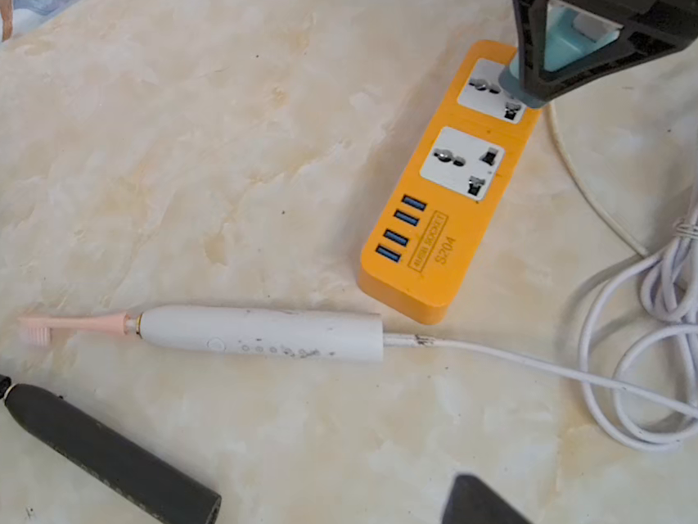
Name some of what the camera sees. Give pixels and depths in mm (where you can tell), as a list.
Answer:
- white electric toothbrush (257, 334): 307 mm
- black toothbrush (105, 459): 277 mm
- white cable (587, 378)
- orange power strip (450, 195): 320 mm

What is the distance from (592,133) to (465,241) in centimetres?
11.8

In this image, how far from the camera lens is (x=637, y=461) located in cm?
31.6

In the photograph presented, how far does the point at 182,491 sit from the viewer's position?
10.89 inches

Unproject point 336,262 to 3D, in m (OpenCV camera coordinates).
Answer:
(-0.011, -0.001, 0.342)

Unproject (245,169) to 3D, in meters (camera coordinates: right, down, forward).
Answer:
(-0.070, -0.058, 0.362)

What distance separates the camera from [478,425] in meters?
0.316

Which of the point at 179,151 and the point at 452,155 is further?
the point at 179,151

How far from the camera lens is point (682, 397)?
32.8 cm

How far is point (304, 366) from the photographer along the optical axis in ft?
1.053

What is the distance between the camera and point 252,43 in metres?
0.397

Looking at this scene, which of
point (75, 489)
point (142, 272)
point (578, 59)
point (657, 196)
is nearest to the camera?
point (578, 59)

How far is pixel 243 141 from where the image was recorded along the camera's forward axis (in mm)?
369

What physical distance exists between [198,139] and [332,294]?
137 mm

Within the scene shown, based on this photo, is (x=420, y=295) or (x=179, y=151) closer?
(x=420, y=295)

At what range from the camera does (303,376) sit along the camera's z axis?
320mm

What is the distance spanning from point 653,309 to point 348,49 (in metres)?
0.223

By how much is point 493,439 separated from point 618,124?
0.188 metres
